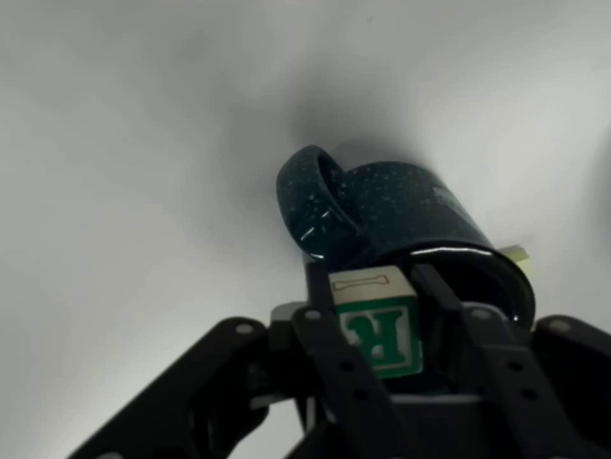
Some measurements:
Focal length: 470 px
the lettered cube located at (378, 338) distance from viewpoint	15.4 centimeters
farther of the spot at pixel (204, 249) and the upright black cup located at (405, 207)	the spot at pixel (204, 249)
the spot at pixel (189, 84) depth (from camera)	23.6 centimeters
